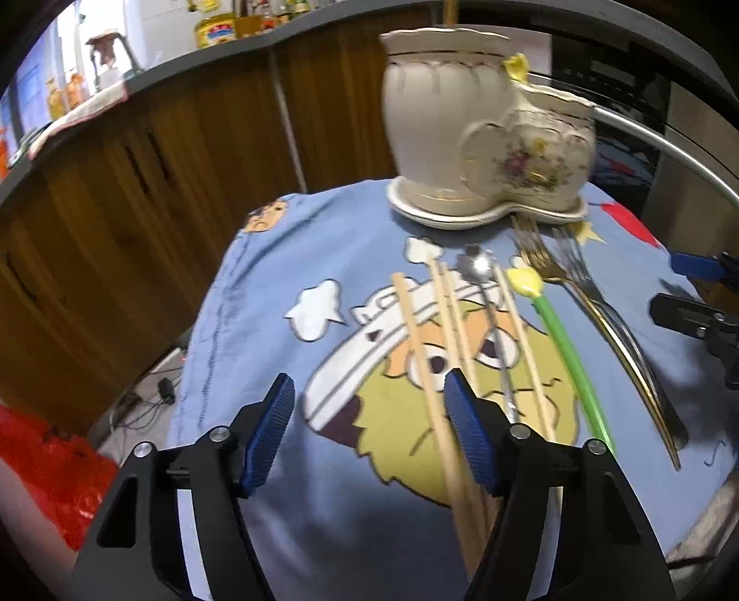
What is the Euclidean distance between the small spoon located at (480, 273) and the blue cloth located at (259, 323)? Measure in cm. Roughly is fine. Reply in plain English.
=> Straight-line distance, the small spoon located at (480, 273) to the blue cloth located at (259, 323): 14 centimetres.
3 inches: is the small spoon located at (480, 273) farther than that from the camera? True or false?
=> true
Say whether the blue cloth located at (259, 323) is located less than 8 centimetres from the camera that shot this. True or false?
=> false
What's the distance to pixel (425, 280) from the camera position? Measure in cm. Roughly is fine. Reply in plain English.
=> Relative to the camera, pixel (425, 280) sits at a depth of 18 centimetres.
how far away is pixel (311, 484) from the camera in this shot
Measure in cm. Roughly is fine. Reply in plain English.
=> Pixel (311, 484) is at a depth of 10 centimetres.
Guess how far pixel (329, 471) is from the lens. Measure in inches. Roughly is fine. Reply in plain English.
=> Measured from the camera, pixel (329, 471) is 4 inches away.
